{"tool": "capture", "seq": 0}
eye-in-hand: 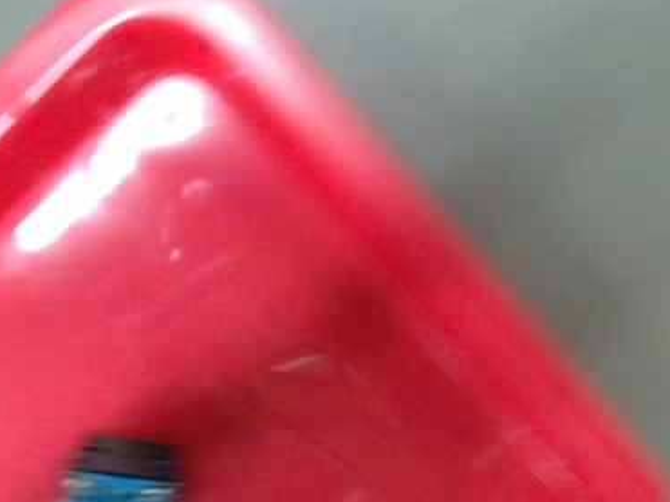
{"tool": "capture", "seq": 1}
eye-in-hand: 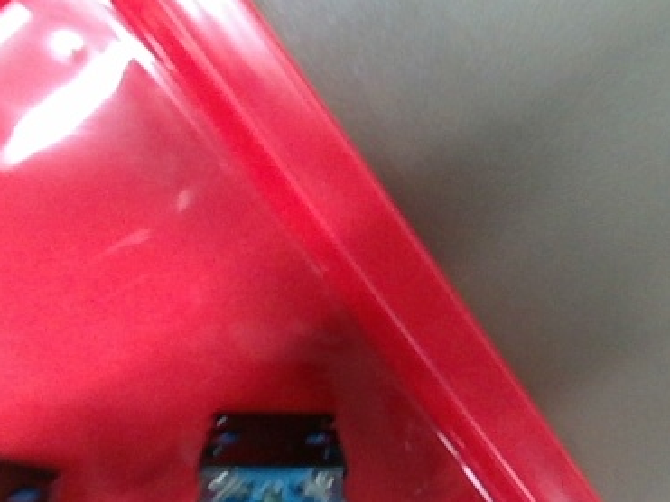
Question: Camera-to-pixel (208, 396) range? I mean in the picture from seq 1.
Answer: 17.6 cm

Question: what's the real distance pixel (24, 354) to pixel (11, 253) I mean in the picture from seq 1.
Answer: 2.6 cm

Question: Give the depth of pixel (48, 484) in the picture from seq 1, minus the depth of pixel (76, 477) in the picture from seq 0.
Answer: -2.7 cm

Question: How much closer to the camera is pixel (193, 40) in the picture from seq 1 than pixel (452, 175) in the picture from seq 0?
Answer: 9.9 cm

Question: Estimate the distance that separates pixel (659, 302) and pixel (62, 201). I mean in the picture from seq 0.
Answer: 20.2 cm

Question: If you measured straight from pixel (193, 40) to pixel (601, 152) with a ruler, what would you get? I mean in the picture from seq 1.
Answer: 10.0 cm

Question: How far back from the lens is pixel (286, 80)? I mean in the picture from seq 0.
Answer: 19.3 cm

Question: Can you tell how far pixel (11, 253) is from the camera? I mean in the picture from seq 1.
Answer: 16.3 cm

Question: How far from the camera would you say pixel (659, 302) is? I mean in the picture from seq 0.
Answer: 24.6 cm

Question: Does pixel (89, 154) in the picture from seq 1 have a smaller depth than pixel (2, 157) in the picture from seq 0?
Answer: Yep

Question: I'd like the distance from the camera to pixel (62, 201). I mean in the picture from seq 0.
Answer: 21.2 cm

